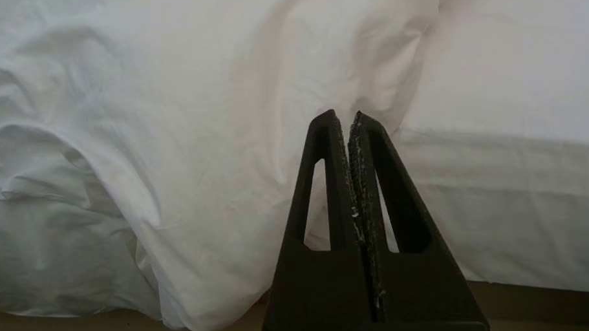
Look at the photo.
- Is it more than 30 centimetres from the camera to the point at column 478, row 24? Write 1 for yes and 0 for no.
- 1
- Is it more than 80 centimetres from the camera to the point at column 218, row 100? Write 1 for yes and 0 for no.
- 0
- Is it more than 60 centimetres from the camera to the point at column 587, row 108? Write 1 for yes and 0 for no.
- 0
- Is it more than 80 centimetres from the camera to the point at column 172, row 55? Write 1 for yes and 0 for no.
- 0
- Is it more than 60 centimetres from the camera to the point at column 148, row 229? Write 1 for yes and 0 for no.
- 0
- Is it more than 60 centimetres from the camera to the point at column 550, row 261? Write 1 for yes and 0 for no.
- 0
